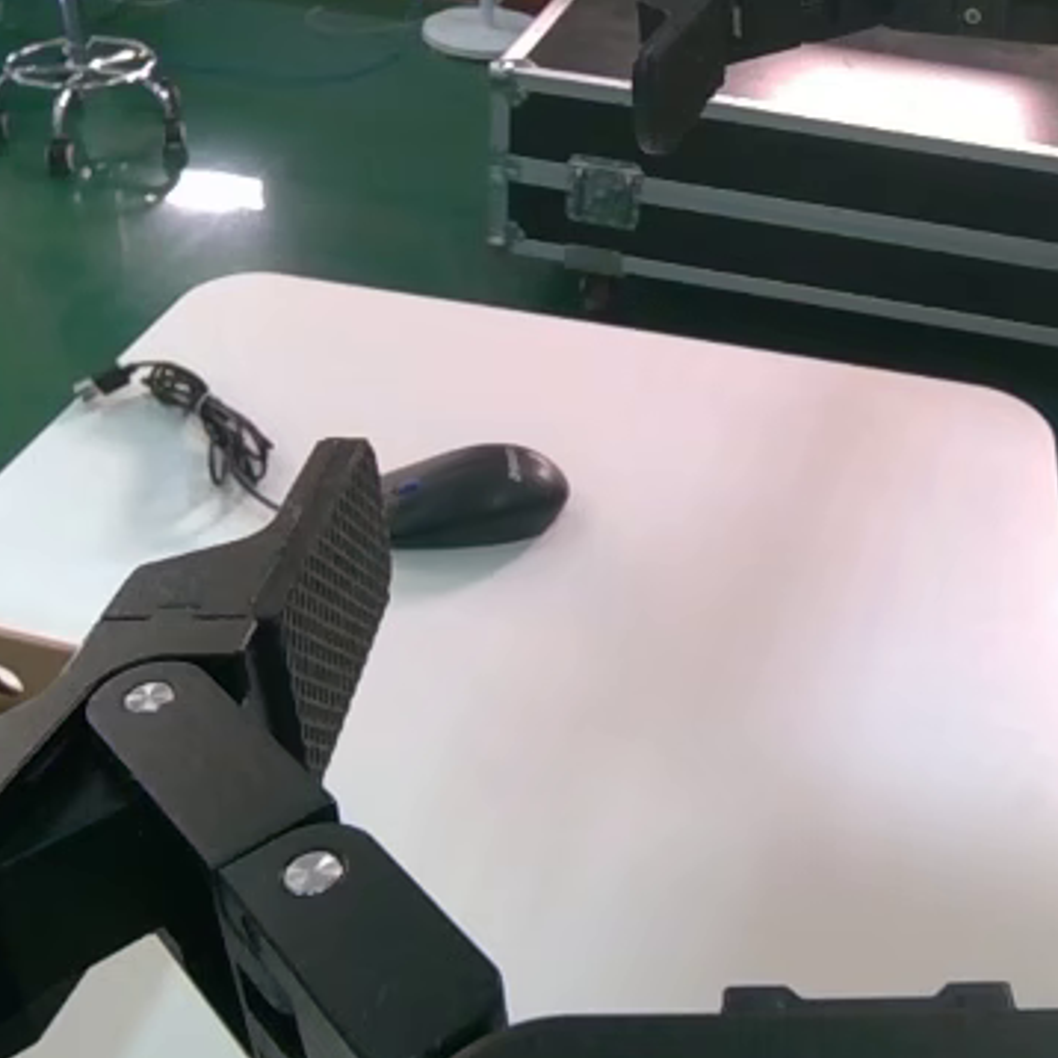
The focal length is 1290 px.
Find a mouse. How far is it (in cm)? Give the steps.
Location: (471, 495)
Edges: (472, 448), (481, 545)
Apparent span = √((481 - 472)² + (545 - 448)²) = 97 px
Physical span ≈ 5.1 cm
Depth = focal length · physical span / apparent span = 1290 · 5.1 / 97 = 67.8 cm
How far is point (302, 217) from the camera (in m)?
2.311
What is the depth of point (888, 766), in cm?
56.2
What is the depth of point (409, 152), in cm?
255.4
